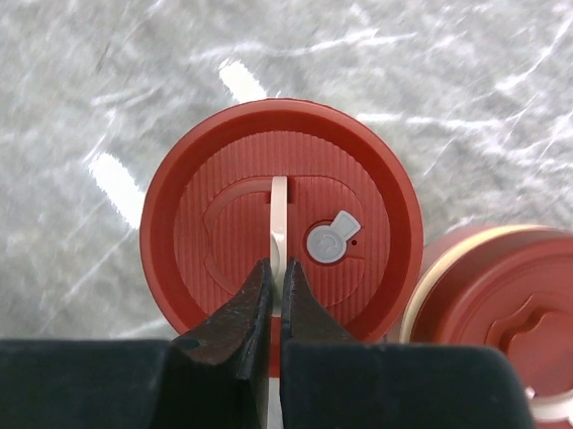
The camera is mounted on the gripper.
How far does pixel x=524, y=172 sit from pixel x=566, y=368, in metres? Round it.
0.11
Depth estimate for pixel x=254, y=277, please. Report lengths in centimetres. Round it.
12
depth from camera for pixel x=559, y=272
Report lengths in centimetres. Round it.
16
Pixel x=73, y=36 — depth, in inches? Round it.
9
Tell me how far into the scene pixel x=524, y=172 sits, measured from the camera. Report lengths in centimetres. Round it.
23
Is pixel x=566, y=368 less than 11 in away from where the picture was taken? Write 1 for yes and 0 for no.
1
